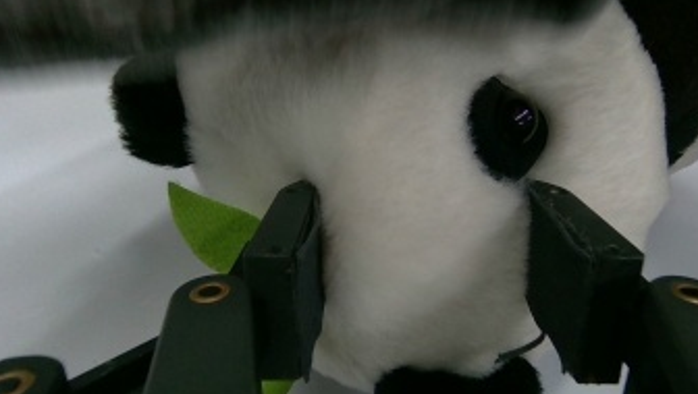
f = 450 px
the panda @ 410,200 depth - 3.1 in
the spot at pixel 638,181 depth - 3.3 in
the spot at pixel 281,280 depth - 2.6 in
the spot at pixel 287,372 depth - 2.7 in
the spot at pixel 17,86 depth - 7.4 in
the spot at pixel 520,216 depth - 3.2 in
